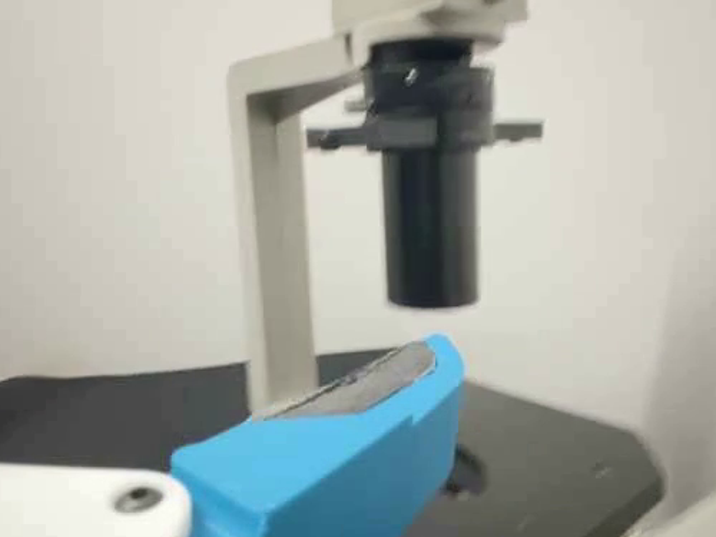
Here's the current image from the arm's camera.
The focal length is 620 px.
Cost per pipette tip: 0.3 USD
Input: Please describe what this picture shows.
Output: The picture shows a blue gripper finger with a grey pad in front of a blurred, microscope-like instrument that has a pale arm, a black cylindrical tube and a flat black platform.
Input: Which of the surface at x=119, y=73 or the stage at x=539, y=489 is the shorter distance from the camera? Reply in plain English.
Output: The stage at x=539, y=489 is closer.
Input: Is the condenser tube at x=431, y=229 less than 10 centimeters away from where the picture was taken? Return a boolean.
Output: False
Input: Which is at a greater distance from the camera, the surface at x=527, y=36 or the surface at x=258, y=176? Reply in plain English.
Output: That would be the surface at x=527, y=36.
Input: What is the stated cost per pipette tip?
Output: The stated cost is 0.3 USD per pipette tip.
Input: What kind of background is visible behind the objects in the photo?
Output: The background is a plain, pale wall.
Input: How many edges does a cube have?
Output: A cube has twelve edges.
